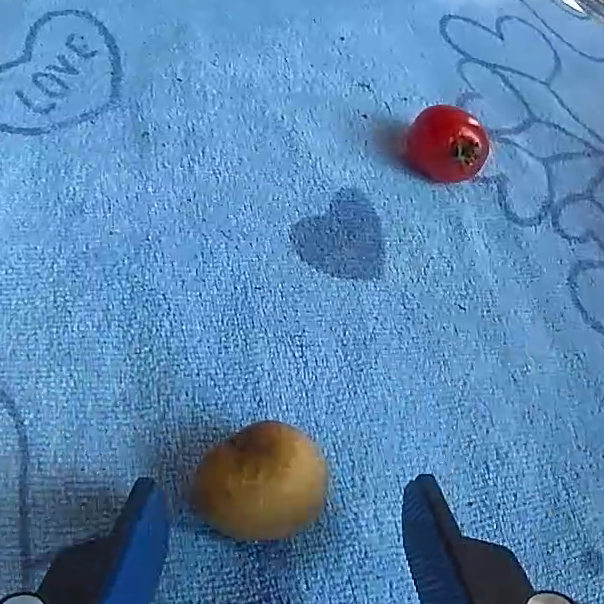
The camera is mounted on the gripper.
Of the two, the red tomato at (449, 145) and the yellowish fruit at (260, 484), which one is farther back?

the red tomato

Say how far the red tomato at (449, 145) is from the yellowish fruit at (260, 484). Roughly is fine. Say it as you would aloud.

thirteen centimetres

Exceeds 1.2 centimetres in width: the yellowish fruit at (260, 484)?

yes

